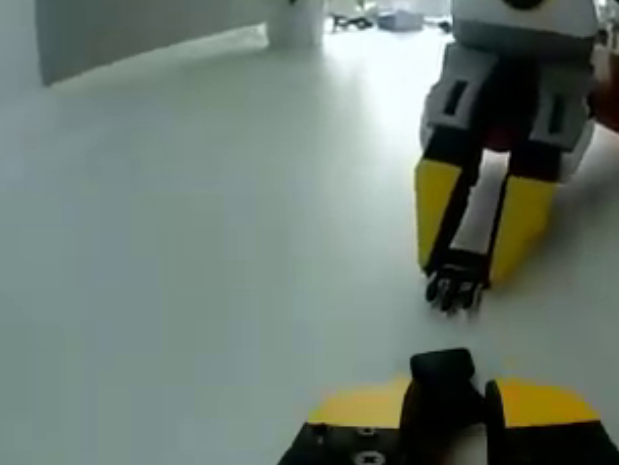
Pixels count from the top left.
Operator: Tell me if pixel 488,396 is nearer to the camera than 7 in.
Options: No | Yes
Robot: Yes
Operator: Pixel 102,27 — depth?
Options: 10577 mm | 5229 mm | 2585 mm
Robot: 2585 mm
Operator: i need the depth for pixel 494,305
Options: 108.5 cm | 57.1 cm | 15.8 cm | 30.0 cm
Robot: 15.8 cm
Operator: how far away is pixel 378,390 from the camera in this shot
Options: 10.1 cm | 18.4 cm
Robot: 10.1 cm
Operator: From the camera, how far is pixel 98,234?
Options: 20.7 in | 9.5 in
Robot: 9.5 in
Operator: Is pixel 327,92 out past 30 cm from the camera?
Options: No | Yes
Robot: Yes
